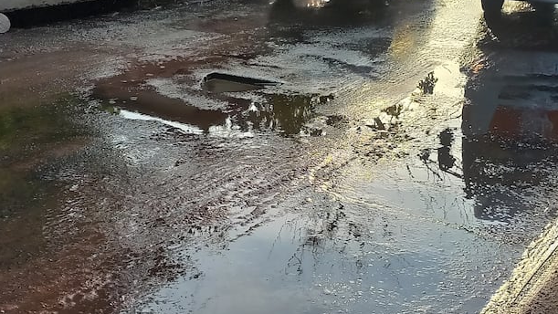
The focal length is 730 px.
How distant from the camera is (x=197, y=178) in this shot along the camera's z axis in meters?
5.37

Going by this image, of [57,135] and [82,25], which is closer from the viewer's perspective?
[57,135]

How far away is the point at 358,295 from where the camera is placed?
3998mm

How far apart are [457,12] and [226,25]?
409cm

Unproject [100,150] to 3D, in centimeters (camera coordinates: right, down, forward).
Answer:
(-142, -5, 582)

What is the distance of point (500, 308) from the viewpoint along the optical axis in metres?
3.95

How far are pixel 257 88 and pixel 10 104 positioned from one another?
2420 mm

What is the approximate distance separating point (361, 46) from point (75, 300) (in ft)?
21.6

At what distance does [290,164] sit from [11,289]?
2460mm

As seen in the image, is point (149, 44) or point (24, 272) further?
point (149, 44)

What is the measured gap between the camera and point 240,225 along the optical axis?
4716 millimetres

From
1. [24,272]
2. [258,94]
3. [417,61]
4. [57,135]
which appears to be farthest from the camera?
[417,61]

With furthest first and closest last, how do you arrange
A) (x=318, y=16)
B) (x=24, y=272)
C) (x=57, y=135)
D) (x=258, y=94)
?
(x=318, y=16)
(x=258, y=94)
(x=57, y=135)
(x=24, y=272)

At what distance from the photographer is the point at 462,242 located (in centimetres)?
464

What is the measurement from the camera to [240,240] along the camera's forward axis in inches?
178

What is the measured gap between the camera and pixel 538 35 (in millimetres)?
10716

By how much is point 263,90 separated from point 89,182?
8.87 ft

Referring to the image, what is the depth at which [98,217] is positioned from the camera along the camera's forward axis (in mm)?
4703

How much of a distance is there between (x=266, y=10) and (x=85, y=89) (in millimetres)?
5194

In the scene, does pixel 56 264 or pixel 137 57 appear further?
pixel 137 57

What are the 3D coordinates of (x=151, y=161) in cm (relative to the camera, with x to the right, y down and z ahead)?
(-99, 3, 564)

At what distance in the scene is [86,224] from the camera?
4.62m

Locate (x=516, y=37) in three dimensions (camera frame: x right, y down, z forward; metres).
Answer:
(3.39, -1.70, 10.52)
